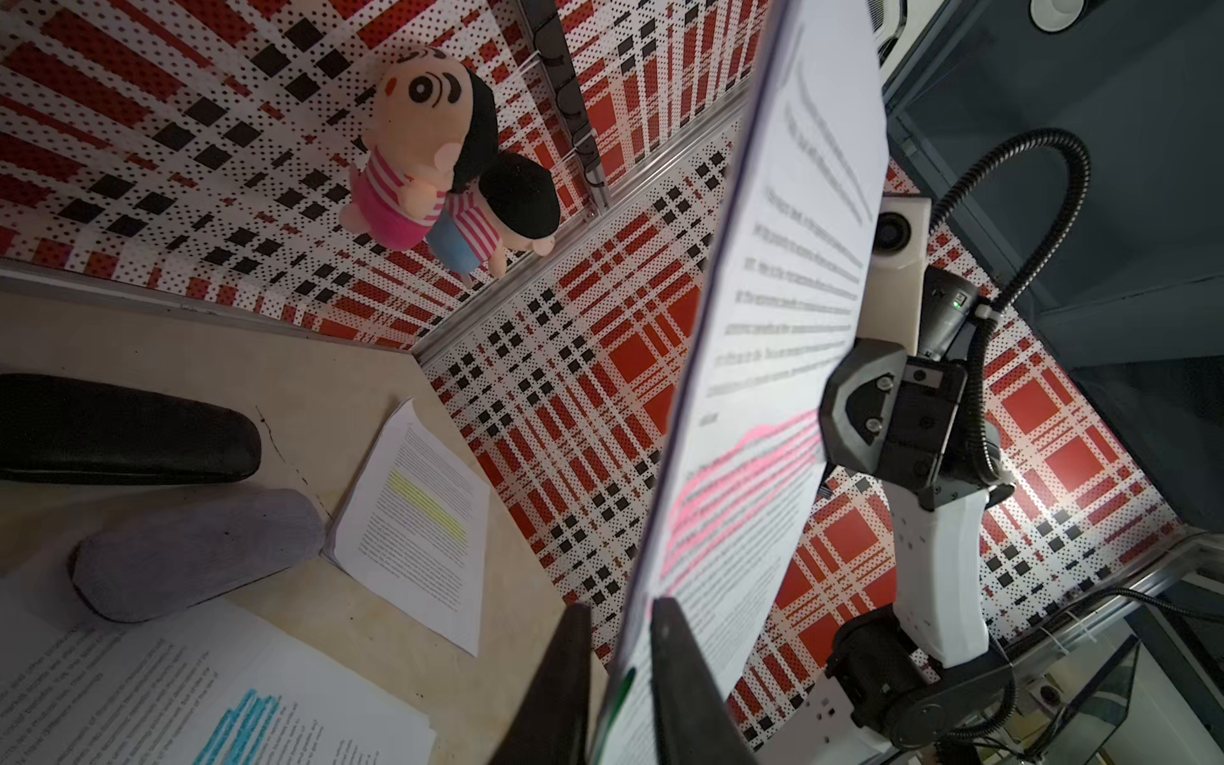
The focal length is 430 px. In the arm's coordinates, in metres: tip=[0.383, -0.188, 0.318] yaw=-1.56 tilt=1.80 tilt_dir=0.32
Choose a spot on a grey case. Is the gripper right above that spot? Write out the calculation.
Grey case: at (199, 554)
Spot straight below the gripper: (619, 621)
Offset right in the picture ≈ -0.117 m
Offset up in the picture ≈ 0.183 m
Picture right, in the arm's axes = (cos(yaw), sin(yaw)) = (cos(-1.56), sin(-1.56)) = (0.011, -1.000)
Picture up, in the arm's axes = (-sin(yaw), cos(yaw)) = (1.000, 0.011)
Move = offset right * picture right + offset up * picture up = -0.117 * (0.011, -1.000) + 0.183 * (1.000, 0.011) = (0.182, 0.119) m
Goal = tip + move = (0.383, -0.188) + (0.182, 0.119) = (0.565, -0.069) m
Length of the move = sqrt(0.182^2 + 0.119^2) = 0.217 m
Lined up (within 0.02 m)? 0.217 >= 0.02, so no
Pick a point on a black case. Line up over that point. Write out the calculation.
Black case: at (125, 429)
Spot straight below the gripper: (619, 621)
Offset right in the picture ≈ -0.214 m
Offset up in the picture ≈ 0.198 m
Picture right, in the arm's axes = (cos(yaw), sin(yaw)) = (cos(-1.56), sin(-1.56)) = (0.011, -1.000)
Picture up, in the arm's axes = (-sin(yaw), cos(yaw)) = (1.000, 0.011)
Move = offset right * picture right + offset up * picture up = -0.214 * (0.011, -1.000) + 0.198 * (1.000, 0.011) = (0.196, 0.216) m
Goal = tip + move = (0.383, -0.188) + (0.196, 0.216) = (0.579, 0.028) m
Length of the move = sqrt(0.196^2 + 0.216^2) = 0.292 m
Already lined up (within 0.02 m)? 0.292 >= 0.02, so no
